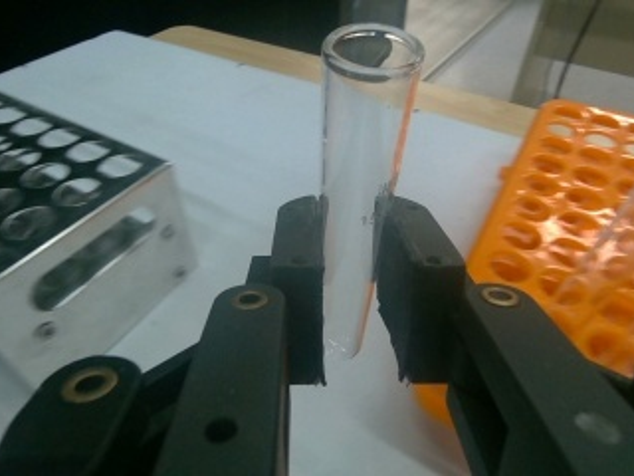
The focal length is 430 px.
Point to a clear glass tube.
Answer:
[361, 169]

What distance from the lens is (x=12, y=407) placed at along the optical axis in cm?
19.5

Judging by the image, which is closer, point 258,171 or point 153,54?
point 258,171

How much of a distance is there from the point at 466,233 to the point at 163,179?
0.183 meters

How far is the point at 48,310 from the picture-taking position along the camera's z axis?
17.7 cm

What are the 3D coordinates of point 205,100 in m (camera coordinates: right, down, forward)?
(-0.105, -0.129, 0.402)

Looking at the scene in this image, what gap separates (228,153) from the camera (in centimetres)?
33.8

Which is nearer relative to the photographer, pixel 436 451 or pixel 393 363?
pixel 436 451

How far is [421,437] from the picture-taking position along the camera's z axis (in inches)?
7.24

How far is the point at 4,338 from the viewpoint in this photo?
165 millimetres

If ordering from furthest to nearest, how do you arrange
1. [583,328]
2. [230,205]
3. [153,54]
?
[153,54]
[230,205]
[583,328]

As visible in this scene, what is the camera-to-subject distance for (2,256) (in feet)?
0.528

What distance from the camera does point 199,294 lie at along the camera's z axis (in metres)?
0.241

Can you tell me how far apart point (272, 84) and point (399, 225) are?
371mm

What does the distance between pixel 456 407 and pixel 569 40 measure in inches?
57.70

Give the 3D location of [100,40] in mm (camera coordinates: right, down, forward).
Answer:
(-260, -237, 514)

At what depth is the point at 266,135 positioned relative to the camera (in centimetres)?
35.7

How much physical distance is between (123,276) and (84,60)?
1.240 ft
